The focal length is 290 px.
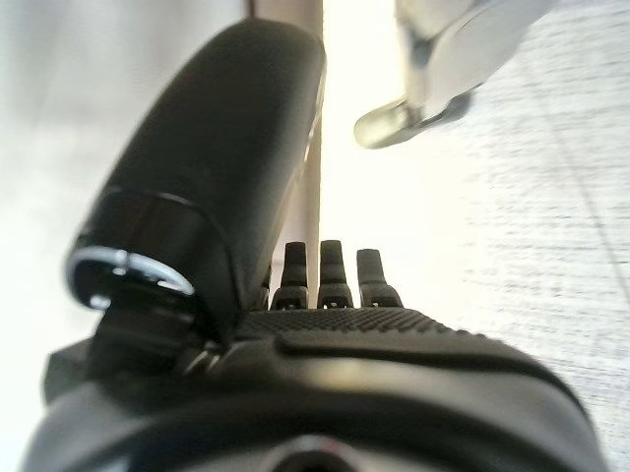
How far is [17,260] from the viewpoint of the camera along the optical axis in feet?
1.105

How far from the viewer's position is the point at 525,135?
0.474m

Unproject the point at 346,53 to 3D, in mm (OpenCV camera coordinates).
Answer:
(109, -359, 596)

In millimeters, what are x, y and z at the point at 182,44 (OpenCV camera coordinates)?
(-114, -199, 315)

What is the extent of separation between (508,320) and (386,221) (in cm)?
27.2

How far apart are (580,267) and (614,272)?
0.044m

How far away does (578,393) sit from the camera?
19.69 inches

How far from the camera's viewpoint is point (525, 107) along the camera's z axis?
1.535ft

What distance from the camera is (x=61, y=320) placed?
1.214ft

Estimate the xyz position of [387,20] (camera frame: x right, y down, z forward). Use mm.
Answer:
(178, -397, 555)

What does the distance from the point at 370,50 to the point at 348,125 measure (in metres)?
0.140

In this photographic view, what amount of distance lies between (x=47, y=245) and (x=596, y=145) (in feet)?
2.462

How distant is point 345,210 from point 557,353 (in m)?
0.443

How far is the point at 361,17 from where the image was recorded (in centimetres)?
57.5

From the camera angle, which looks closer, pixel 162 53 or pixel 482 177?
pixel 162 53

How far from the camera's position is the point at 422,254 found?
57.3 cm

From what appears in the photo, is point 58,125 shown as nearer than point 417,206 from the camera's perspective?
Yes

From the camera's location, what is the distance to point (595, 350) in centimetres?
48.0

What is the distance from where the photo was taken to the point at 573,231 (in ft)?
1.542

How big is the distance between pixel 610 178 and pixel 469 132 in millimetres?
209

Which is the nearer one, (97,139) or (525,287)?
(97,139)
